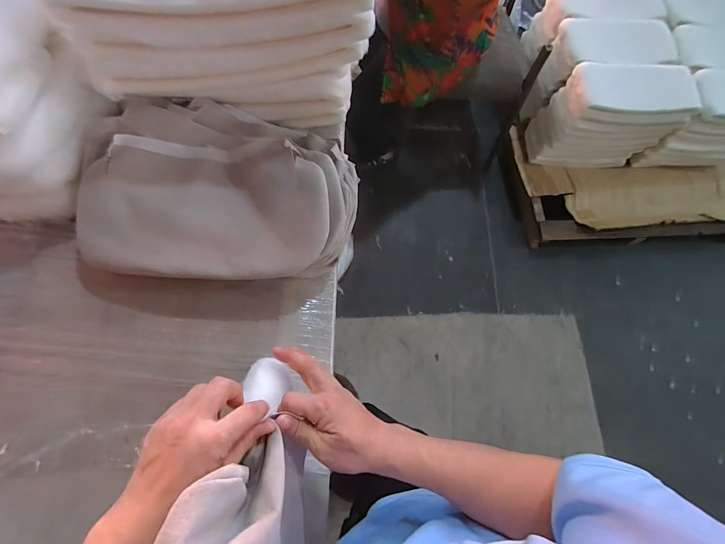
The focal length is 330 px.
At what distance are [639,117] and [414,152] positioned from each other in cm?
84.1

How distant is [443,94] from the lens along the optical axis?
1.154 m

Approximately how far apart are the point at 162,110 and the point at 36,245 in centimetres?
35.6

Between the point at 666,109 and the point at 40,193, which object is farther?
the point at 666,109

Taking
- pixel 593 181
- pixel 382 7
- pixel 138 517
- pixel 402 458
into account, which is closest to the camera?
pixel 138 517

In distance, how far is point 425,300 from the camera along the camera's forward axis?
1.413m

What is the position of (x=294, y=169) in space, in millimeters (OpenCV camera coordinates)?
(-123, -184, 598)

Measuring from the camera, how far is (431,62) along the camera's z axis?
1.072 m

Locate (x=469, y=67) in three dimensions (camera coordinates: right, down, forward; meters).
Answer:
(0.351, -0.672, 1.095)

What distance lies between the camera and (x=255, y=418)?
0.341m

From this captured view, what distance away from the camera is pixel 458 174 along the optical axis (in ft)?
5.236

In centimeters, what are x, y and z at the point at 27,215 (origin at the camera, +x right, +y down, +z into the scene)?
(-59.6, -10.0, 59.2)

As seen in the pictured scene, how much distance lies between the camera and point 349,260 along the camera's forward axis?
1389 mm

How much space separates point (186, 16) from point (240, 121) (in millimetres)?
219

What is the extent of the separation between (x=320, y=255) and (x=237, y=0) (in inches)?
15.25

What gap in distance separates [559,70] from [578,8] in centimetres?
21.8

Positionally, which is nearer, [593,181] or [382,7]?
[382,7]

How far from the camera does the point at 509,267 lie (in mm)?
1466

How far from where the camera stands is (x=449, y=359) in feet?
4.445

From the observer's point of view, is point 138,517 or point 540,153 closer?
point 138,517

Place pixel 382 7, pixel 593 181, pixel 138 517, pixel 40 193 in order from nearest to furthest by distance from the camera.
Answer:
pixel 138 517
pixel 40 193
pixel 382 7
pixel 593 181

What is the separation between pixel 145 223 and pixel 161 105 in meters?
0.233

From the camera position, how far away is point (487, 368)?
4.370ft
